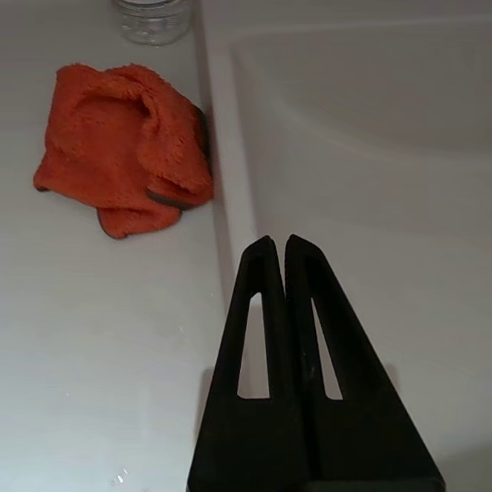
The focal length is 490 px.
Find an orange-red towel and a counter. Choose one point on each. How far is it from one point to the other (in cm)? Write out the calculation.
Orange-red towel: pixel (125, 147), depth: about 31.8 cm
Counter: pixel (21, 335), depth: about 30.5 cm
Offset across the image: about 13.8 cm
Depth offset = 31.8 - 30.5 = 1.3 cm
Straight-line distance = sqrt(offset across the image^2 + depth offset^2) = sqrt(13.8^2 + 1.3^2) = 13.9 cm
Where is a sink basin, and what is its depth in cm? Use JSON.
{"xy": [430, 297], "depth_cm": 37.9}
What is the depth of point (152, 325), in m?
0.311
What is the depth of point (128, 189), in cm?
32.2
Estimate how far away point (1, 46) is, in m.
0.400
